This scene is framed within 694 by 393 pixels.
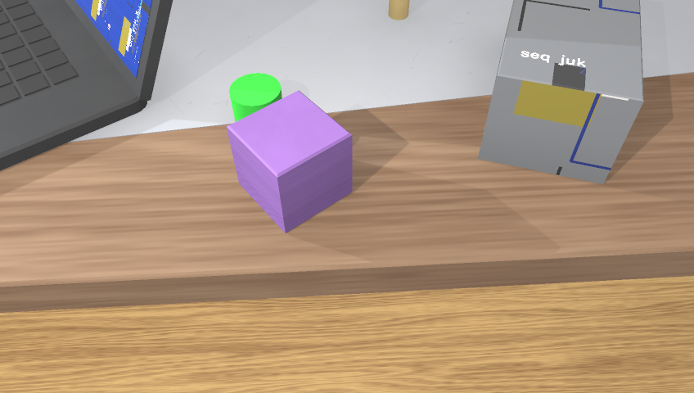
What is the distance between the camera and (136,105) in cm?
37.8

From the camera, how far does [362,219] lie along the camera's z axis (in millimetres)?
325

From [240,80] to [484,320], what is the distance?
0.80m

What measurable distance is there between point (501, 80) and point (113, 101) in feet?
0.79

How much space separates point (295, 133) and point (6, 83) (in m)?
0.22

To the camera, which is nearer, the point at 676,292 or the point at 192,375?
the point at 192,375

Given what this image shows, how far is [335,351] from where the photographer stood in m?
1.00

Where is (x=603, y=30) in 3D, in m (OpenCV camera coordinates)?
(0.146, -0.094, 0.330)

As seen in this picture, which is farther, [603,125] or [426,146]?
[426,146]

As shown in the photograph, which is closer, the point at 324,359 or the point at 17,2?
the point at 17,2

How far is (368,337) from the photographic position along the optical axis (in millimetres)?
1017

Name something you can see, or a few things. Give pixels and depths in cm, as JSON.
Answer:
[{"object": "cap", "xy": [253, 93], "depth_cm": 36.1}]

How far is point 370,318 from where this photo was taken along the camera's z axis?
3.414ft

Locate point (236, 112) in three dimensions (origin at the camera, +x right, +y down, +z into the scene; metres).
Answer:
(-0.070, -0.053, 0.365)

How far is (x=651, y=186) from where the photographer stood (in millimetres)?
339

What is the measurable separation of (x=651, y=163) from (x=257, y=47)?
279mm

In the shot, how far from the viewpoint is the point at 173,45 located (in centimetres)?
43.4

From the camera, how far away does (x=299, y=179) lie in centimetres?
29.6
